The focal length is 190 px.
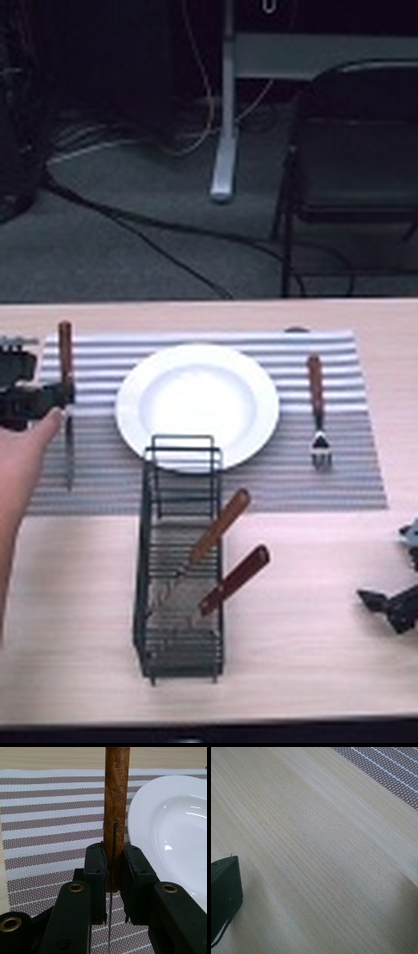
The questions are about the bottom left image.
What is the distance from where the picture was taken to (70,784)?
0.251 m

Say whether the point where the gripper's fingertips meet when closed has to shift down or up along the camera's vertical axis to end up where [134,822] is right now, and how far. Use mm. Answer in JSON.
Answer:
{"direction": "up", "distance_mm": 37}

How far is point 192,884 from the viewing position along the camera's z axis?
212mm

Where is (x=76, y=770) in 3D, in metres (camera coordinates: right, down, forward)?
(-0.039, -0.115, 0.267)

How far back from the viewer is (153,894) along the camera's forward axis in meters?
0.075

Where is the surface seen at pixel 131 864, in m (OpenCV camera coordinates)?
(0.013, 0.006, 0.086)

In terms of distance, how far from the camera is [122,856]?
9.8 centimetres

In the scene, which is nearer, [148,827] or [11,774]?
[148,827]

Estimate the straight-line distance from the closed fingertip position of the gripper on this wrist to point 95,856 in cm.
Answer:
2.5

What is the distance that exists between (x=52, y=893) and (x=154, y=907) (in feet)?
0.411

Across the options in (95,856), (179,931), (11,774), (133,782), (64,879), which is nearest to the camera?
(179,931)

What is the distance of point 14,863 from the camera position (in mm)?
182

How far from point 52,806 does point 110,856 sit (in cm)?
15.6

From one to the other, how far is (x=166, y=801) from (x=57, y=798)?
0.451 feet

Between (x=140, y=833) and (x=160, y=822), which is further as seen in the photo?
(x=160, y=822)

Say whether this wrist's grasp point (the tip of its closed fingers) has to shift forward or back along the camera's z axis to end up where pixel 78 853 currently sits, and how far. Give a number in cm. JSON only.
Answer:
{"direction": "forward", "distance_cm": 9.0}

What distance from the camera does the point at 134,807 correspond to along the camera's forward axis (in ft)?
0.683

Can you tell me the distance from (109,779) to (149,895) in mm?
54

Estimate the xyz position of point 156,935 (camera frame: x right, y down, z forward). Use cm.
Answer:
(2.1, 3.3, 7.3)

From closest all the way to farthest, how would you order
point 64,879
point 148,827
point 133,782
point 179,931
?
point 179,931, point 64,879, point 148,827, point 133,782

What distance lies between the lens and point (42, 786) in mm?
238

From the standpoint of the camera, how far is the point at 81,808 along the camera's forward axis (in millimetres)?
235

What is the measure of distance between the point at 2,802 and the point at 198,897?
0.797 ft

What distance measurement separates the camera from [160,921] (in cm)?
7.2

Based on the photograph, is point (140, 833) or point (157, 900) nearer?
point (157, 900)

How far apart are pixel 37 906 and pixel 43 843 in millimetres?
67

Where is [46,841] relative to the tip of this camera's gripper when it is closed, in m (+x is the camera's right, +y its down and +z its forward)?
(-0.067, -0.017, 0.088)
